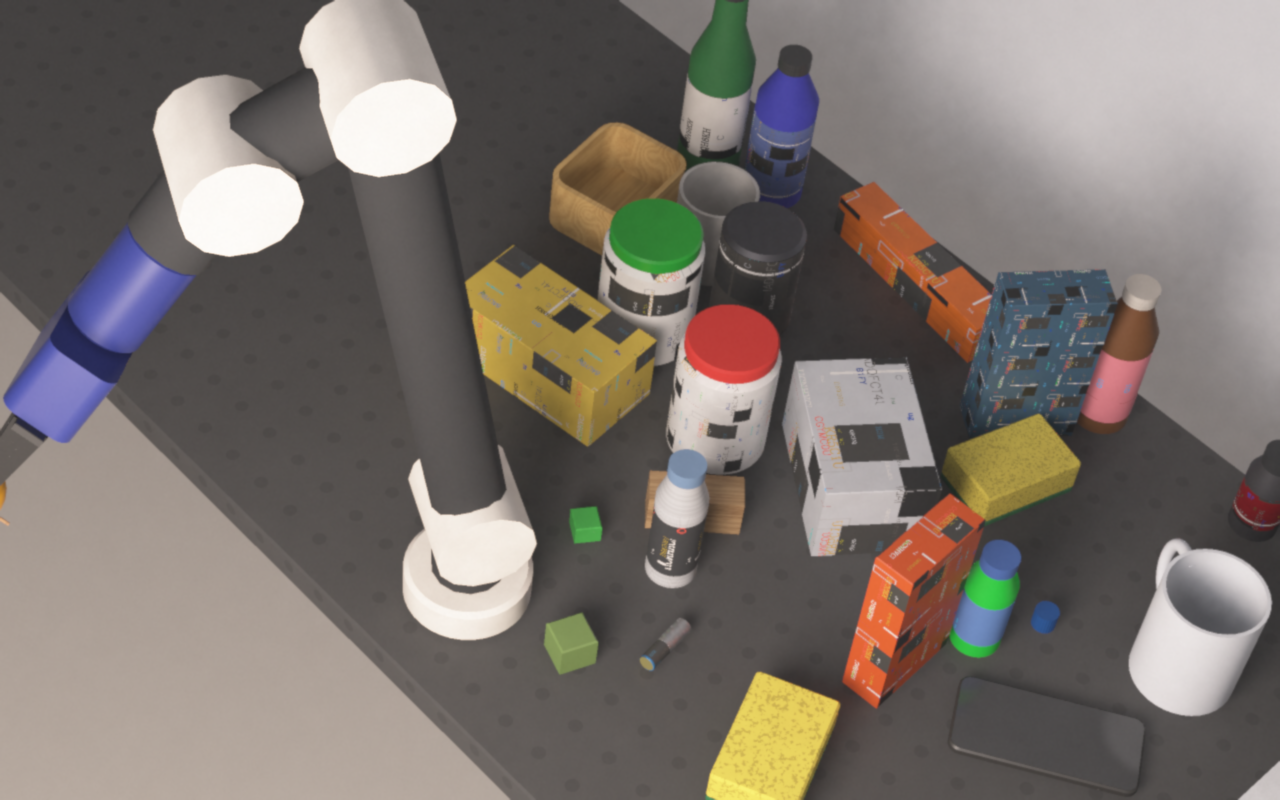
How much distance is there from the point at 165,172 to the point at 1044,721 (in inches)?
32.32

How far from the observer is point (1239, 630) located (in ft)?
6.350

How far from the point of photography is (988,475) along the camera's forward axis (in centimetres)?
202.6

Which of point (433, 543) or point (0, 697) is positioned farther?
point (0, 697)

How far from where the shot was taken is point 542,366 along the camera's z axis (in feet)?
6.667

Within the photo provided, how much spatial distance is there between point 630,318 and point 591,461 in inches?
5.09

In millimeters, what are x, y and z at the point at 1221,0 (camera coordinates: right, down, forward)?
(528, -363, 2200)

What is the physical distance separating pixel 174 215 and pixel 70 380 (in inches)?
5.10

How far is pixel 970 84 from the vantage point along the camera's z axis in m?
2.503

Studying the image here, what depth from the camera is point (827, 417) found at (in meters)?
1.993

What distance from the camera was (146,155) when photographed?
7.348 feet

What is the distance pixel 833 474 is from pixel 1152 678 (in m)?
0.299

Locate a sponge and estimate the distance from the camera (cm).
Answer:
[1010,469], 203.3 cm

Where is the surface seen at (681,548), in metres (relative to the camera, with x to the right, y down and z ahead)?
(0.033, 0.118, 1.927)

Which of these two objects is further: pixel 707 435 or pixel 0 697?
pixel 0 697

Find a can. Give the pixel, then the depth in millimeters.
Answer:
(760, 260), 2072 millimeters

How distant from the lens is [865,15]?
8.439 ft

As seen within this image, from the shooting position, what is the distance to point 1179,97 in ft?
7.533
